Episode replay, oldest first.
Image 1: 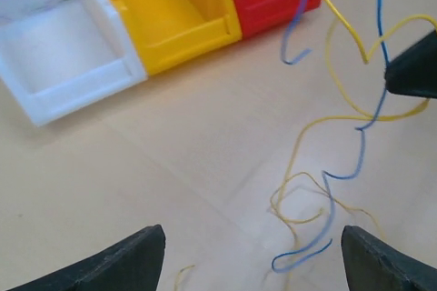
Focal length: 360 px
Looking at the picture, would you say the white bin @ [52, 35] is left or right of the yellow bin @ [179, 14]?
left
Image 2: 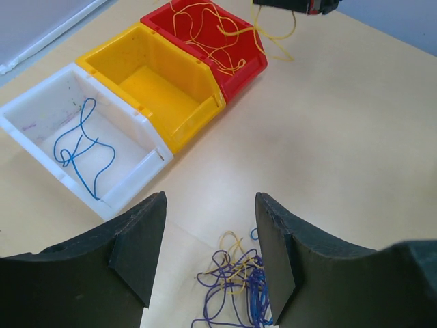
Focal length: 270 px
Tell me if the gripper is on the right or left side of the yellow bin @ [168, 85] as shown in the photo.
right
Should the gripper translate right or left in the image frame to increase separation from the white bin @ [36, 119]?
right
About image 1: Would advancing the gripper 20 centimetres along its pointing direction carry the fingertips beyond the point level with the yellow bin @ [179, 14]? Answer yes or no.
no
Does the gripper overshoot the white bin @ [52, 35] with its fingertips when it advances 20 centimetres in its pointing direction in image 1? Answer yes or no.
no
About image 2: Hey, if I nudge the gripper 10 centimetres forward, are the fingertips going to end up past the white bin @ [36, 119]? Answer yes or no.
no
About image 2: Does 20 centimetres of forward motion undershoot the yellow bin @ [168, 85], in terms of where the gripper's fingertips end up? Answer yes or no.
yes
